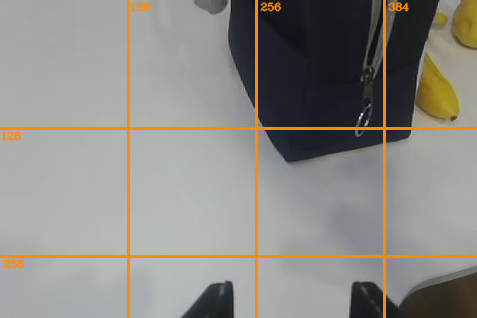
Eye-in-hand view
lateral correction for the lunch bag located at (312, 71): right
